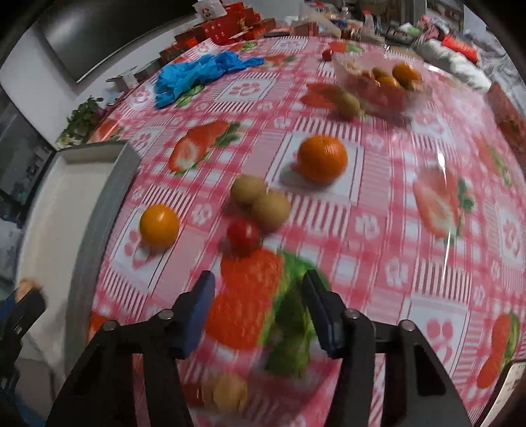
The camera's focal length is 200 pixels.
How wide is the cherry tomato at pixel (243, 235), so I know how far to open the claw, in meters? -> 0.022 meters
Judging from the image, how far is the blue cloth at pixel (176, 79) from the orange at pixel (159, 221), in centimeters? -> 32.7 centimeters
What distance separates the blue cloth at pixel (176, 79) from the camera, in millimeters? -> 289 millimeters
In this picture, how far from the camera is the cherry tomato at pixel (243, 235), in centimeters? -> 12.8 centimeters
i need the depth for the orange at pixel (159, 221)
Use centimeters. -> 13.6 centimeters
